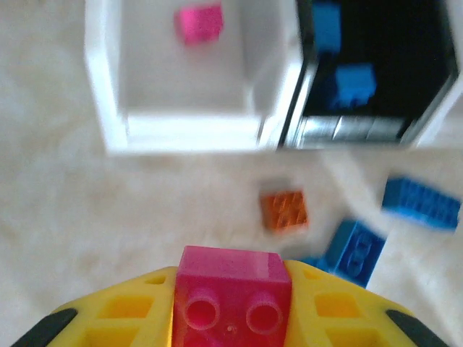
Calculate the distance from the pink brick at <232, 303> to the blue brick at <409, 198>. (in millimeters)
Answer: About 234 millimeters.
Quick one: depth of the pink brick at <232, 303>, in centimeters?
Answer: About 7.2 centimeters.
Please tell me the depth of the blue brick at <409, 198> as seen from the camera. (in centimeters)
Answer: About 24.5 centimeters.
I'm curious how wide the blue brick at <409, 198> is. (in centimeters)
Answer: About 3.3 centimeters.
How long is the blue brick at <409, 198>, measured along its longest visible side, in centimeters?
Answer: About 6.6 centimeters.
